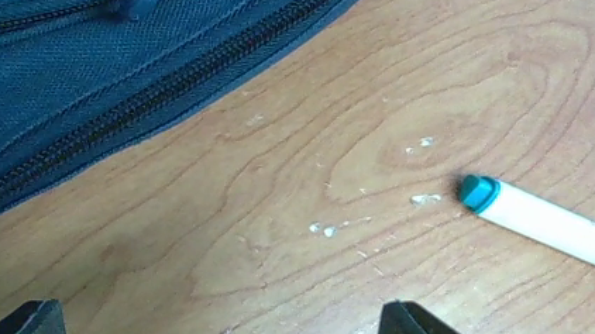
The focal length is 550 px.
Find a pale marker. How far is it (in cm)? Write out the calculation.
Position in the image: (501, 203)
Opposite edges: (563, 251), (579, 215)
Size in the image = sqrt((579 - 563)^2 + (251 - 215)^2) = 39 px
Real size: about 1.3 cm
Distance = focal length * real size / size in the image = 550 * 1.3 / 39 = 18.3 cm
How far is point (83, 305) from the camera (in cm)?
14.9
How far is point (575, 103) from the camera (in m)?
0.200
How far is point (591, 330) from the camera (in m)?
0.173
